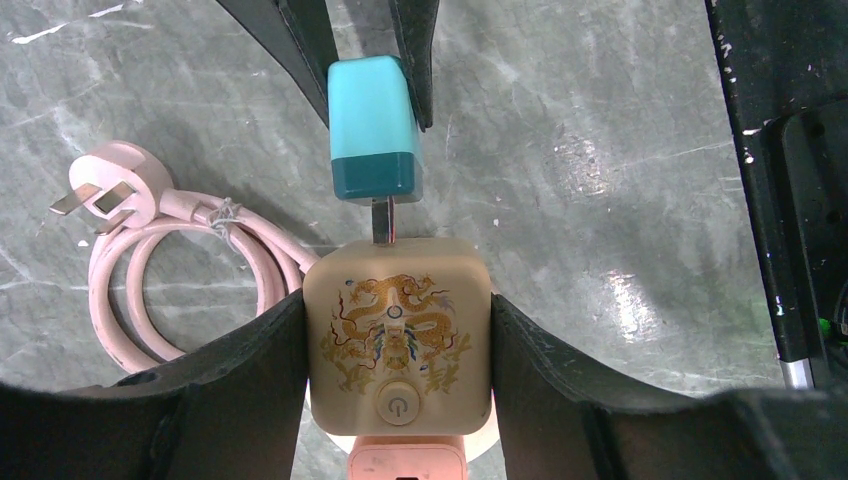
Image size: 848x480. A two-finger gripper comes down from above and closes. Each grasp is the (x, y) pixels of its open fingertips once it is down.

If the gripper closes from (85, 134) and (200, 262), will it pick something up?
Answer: Yes

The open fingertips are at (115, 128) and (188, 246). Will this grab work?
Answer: Yes

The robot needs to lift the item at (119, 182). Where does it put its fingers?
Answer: [[96, 133], [161, 246]]

